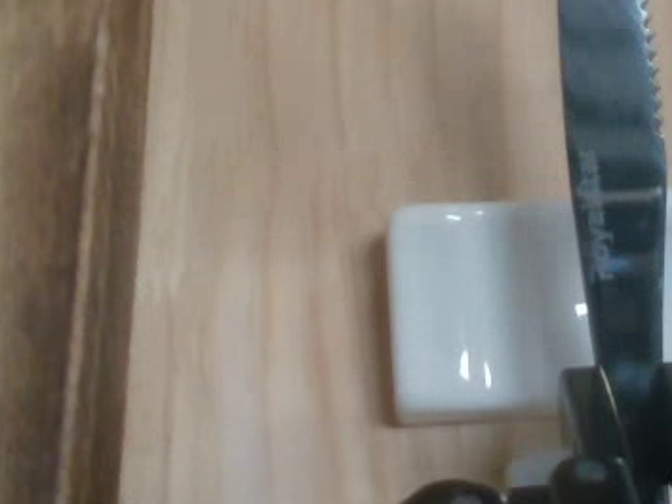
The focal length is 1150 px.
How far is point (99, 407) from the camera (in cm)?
14.5
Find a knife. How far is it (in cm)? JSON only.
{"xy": [612, 94], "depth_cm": 17.4}
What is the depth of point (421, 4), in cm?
27.0
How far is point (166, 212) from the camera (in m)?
0.260
